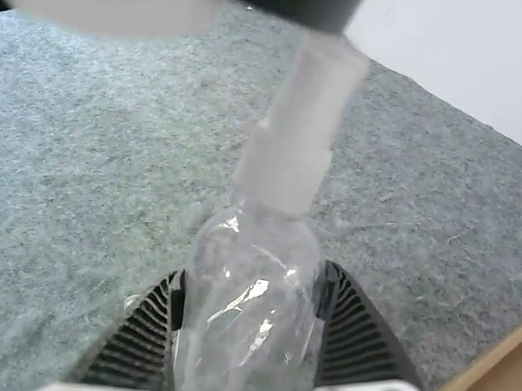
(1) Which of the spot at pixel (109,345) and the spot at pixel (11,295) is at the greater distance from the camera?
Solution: the spot at pixel (11,295)
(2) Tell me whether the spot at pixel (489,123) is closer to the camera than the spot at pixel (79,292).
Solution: no
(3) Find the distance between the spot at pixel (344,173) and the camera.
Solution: about 33.0 cm
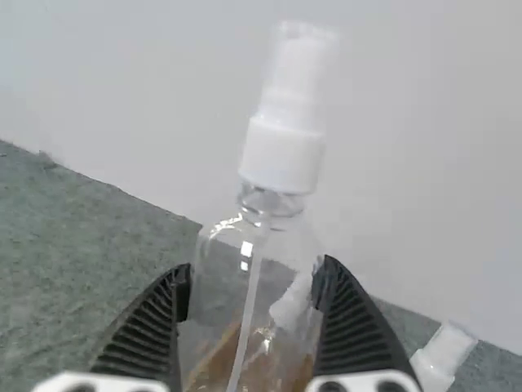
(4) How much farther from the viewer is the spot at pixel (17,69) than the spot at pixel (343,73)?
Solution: about 11.7 cm
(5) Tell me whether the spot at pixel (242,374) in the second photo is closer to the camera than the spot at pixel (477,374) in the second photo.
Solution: yes
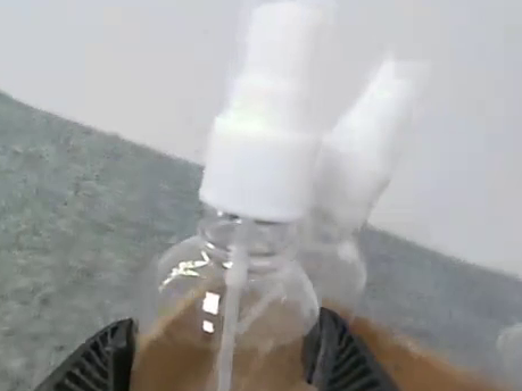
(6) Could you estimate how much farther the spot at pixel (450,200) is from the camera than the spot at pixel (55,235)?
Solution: about 7.8 cm
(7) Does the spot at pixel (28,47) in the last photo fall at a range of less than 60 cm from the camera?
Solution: yes
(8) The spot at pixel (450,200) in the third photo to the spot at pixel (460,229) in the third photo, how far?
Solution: about 2.2 cm
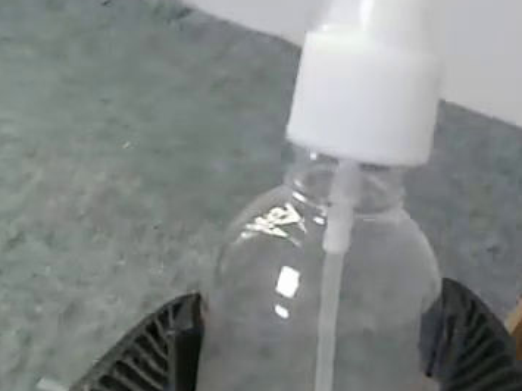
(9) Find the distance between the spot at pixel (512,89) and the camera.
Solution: about 44.0 cm
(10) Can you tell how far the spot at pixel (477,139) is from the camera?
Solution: about 43.1 cm
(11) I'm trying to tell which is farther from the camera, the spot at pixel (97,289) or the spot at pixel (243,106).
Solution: the spot at pixel (243,106)
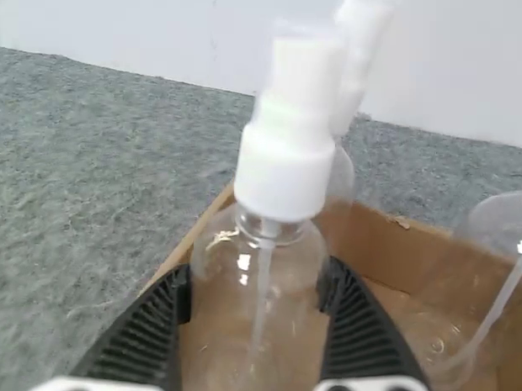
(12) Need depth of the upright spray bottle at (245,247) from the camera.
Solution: about 10.9 cm
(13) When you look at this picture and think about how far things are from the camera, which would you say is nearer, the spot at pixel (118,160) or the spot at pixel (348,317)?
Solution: the spot at pixel (348,317)
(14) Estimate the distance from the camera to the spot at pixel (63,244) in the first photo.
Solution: about 25.9 cm
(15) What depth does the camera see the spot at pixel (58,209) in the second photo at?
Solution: about 41.6 cm
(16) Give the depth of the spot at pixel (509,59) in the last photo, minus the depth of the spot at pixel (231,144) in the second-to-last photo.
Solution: -13.5 cm
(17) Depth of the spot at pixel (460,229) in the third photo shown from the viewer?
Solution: about 35.5 cm
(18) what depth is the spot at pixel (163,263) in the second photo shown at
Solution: about 37.8 cm
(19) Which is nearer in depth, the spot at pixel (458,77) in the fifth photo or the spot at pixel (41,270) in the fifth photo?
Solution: the spot at pixel (41,270) in the fifth photo
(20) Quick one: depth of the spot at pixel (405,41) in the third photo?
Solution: about 31.6 cm
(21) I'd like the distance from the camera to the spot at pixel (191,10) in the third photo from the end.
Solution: about 33.2 cm
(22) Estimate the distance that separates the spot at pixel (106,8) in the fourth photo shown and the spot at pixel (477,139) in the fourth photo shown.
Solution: about 29.2 cm
